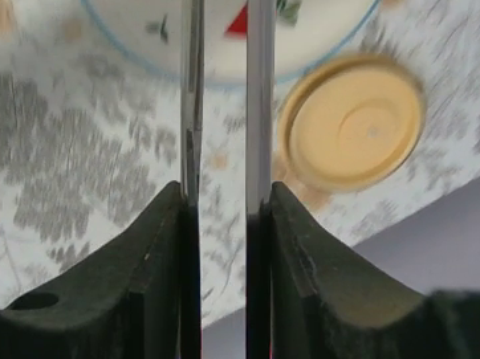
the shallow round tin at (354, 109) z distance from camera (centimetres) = 43
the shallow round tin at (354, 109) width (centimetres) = 11
